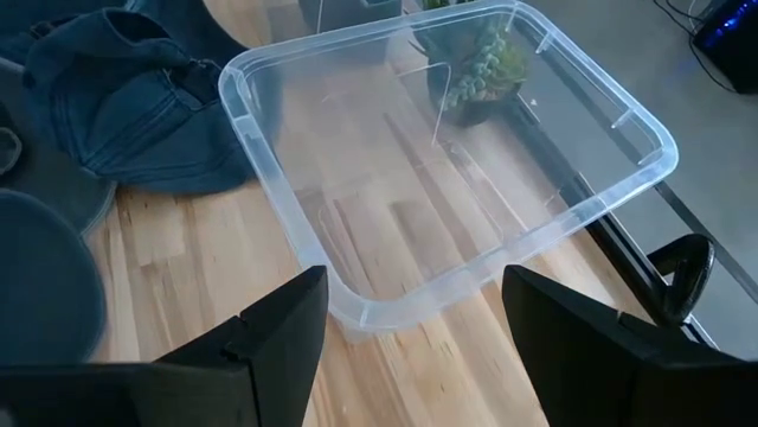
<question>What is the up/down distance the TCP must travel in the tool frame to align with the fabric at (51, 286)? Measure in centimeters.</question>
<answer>8.9cm down</answer>
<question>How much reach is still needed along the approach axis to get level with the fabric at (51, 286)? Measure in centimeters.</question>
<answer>about 14.1cm</answer>
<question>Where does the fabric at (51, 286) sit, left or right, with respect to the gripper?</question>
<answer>left</answer>
